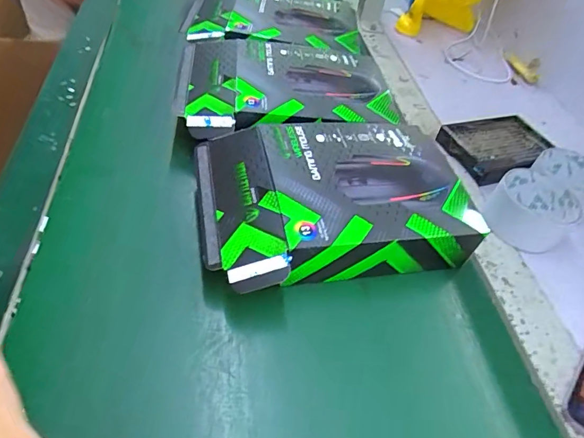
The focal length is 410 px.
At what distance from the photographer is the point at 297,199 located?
0.349 metres

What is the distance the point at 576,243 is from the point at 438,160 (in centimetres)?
16.8

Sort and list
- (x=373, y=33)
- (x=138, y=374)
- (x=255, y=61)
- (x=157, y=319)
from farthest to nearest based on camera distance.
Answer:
(x=373, y=33) → (x=255, y=61) → (x=157, y=319) → (x=138, y=374)

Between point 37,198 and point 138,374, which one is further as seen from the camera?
point 37,198

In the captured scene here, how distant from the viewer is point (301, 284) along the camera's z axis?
1.174 feet

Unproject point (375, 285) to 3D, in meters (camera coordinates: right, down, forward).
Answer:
(0.075, 0.060, 0.370)

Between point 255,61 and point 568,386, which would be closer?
point 568,386

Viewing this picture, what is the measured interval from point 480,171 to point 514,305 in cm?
16.7

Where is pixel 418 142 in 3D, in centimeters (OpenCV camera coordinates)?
(13.1, -7.9, 42.4)

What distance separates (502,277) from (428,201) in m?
0.111

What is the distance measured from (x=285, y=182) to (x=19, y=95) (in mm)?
836

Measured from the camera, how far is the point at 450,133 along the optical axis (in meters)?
0.518

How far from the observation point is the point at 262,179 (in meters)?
0.367

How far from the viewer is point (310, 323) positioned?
0.353 m

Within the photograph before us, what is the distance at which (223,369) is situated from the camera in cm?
29.9

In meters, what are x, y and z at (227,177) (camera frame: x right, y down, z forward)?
(-0.059, -0.038, 0.377)

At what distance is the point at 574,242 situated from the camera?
42.2 centimetres

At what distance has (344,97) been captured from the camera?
46.3 cm

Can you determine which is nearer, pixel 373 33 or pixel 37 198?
pixel 37 198

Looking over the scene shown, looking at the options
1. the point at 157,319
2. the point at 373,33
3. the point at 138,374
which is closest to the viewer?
the point at 138,374

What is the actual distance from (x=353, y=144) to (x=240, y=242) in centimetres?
15.9

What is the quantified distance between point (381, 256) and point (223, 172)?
6.41 inches

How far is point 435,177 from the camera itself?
1.272 feet
